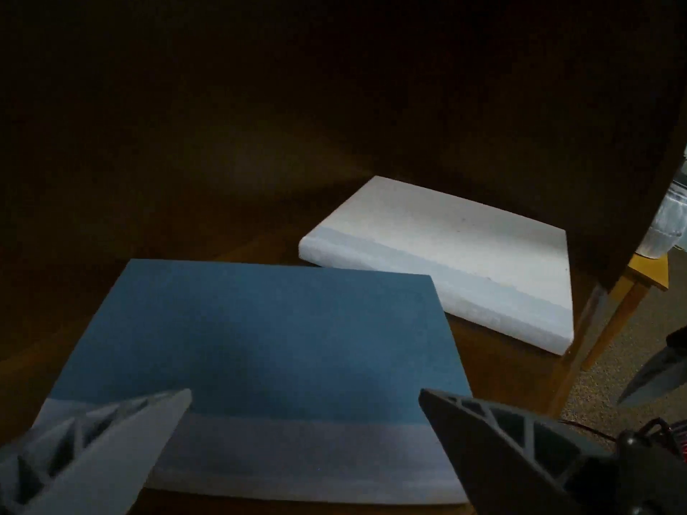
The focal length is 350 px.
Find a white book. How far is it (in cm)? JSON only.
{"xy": [497, 265], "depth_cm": 30.6}
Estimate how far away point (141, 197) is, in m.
0.256
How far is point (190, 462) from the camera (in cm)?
16.3
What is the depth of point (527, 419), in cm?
7.5
